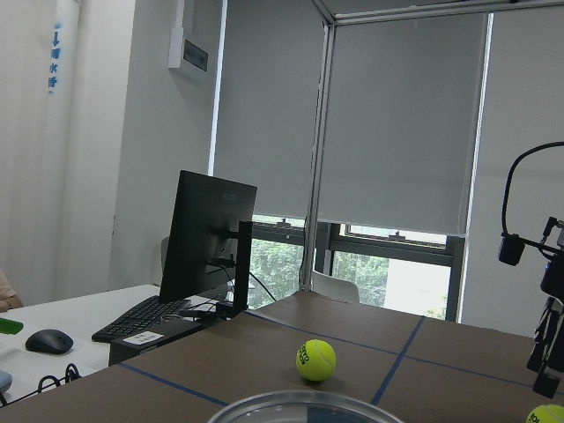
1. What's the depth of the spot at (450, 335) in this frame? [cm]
104
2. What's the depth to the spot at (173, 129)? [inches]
99
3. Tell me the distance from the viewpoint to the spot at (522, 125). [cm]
211
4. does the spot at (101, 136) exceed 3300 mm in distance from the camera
no
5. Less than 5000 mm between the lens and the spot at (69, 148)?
yes
